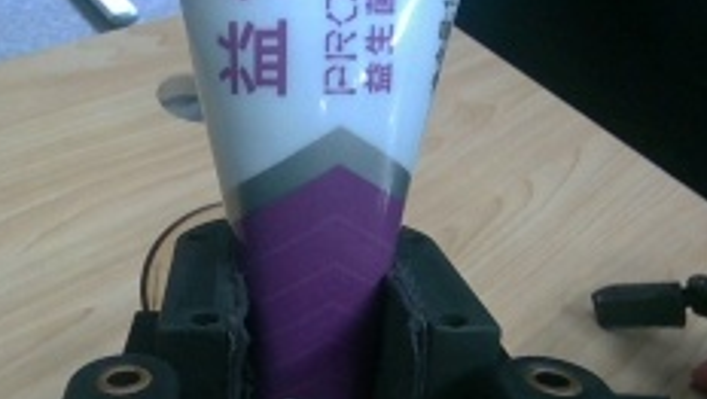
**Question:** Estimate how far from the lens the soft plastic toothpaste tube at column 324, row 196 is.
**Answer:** 84 millimetres

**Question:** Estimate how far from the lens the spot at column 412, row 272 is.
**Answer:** 92 millimetres

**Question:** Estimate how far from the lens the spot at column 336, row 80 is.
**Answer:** 80 millimetres

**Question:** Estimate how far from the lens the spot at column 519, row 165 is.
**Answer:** 463 millimetres

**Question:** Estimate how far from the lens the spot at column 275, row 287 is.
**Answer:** 86 millimetres

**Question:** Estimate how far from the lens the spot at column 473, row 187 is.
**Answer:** 431 millimetres

